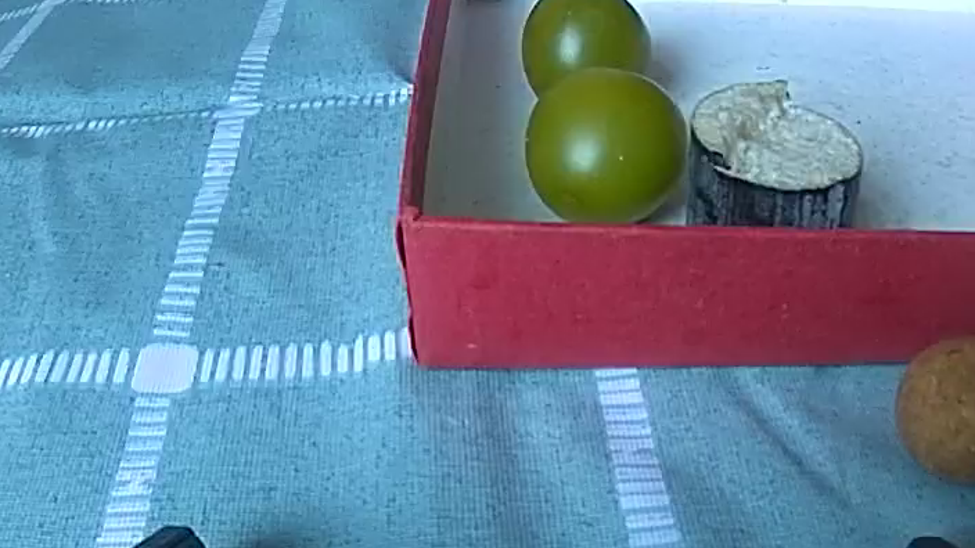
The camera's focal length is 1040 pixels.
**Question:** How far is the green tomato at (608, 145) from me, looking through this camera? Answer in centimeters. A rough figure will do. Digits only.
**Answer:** 20

